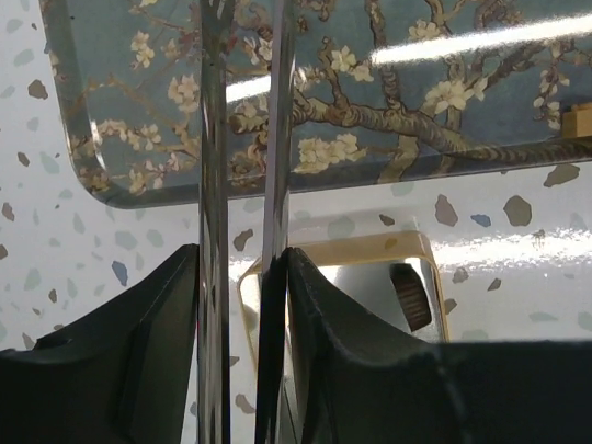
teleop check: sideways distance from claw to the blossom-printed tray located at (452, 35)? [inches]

right by 4.6 inches

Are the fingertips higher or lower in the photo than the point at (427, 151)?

lower

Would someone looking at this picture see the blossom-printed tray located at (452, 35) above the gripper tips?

yes

